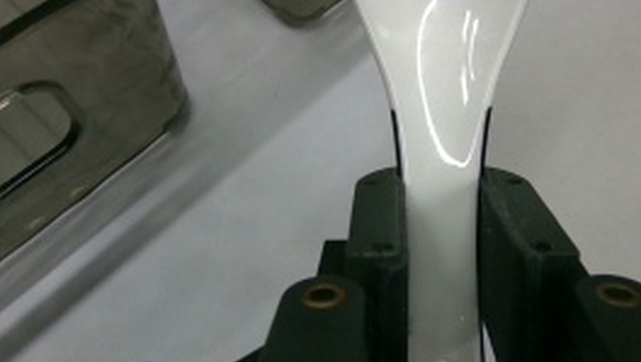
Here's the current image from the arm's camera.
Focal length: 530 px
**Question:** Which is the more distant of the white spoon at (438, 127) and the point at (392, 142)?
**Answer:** the point at (392, 142)

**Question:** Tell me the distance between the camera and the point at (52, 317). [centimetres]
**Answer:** 16.5 cm

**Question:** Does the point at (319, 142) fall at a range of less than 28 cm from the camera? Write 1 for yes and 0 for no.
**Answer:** 1

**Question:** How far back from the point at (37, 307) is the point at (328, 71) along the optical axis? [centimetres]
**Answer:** 3.3 cm

